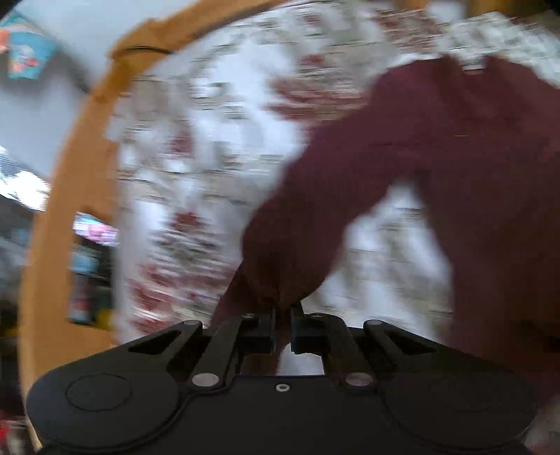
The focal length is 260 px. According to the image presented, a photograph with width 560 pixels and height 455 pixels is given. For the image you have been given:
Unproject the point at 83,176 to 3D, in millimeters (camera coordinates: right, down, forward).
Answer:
(-246, -80, 246)

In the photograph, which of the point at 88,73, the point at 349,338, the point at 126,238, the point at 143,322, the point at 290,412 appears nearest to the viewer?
the point at 290,412

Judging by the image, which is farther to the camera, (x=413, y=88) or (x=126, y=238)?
(x=413, y=88)

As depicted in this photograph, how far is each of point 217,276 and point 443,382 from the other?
20.4 cm

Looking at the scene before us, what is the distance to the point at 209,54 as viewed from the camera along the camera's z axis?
270 mm

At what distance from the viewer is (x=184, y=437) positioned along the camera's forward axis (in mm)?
39

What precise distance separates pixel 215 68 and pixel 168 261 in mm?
236

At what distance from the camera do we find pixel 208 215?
0.805ft

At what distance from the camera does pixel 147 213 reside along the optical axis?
0.25 m

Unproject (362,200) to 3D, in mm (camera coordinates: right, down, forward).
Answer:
(86, -44, 268)

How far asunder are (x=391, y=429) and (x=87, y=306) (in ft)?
0.98

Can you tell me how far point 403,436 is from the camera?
0.04 m

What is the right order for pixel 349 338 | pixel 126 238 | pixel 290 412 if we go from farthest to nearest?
1. pixel 126 238
2. pixel 349 338
3. pixel 290 412

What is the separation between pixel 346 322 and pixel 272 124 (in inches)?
8.42

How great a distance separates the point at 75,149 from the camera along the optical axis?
0.23m

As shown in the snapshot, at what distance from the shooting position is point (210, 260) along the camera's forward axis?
0.23m

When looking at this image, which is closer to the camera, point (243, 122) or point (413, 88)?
point (243, 122)

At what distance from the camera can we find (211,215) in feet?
0.80

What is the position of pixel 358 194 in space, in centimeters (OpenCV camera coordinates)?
(8.1, -5.0, 26.6)

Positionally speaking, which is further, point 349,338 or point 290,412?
point 349,338

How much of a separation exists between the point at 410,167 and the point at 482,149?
0.346 ft

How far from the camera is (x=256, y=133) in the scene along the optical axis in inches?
10.08

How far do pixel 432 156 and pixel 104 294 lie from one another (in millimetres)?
409
